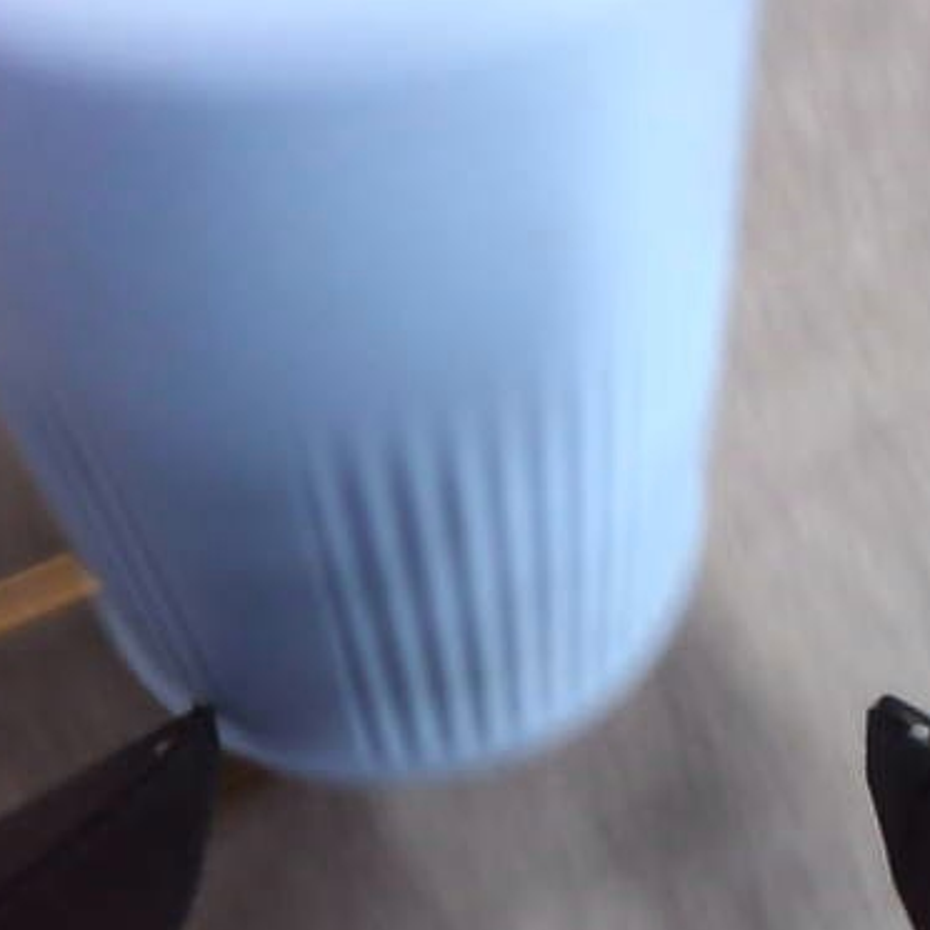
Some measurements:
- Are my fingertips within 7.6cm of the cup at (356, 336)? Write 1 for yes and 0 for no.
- 1
